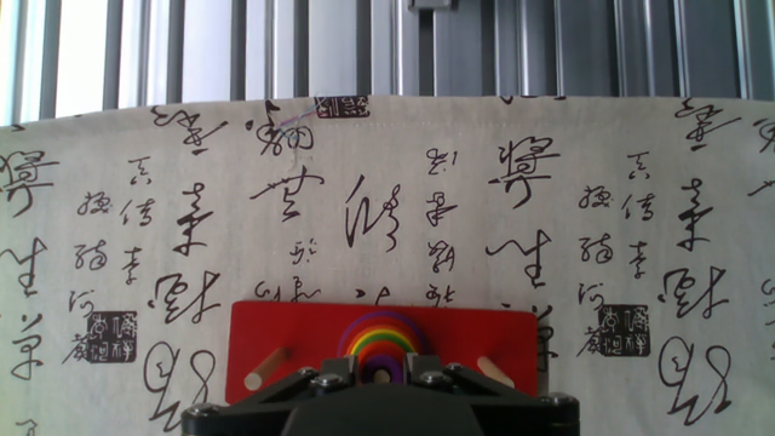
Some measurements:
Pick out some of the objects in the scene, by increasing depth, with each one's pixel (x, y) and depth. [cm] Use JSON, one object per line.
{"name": "rainbow stacking ring", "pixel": [382, 340], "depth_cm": 28.0}
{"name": "red wooden peg board", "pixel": [311, 333], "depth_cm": 31.7}

